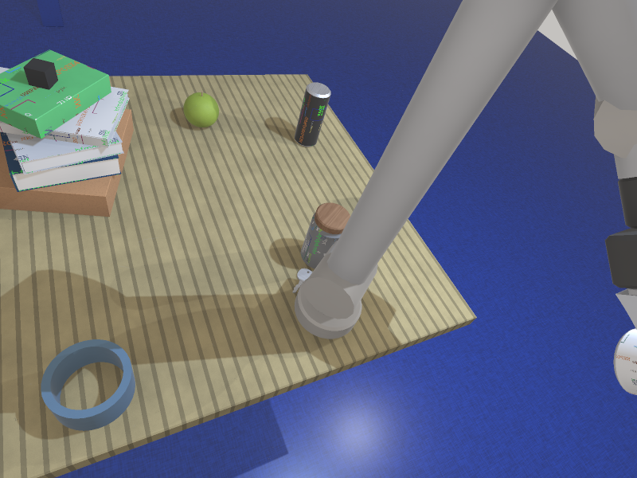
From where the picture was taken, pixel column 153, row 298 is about sixty-two centimetres away.
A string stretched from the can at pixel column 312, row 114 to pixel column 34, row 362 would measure sixty-five centimetres.
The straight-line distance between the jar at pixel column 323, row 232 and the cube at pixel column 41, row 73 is forty-seven centimetres.
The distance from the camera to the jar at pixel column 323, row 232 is sixty-six centimetres.
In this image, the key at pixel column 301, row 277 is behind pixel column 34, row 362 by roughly eighteen centimetres.
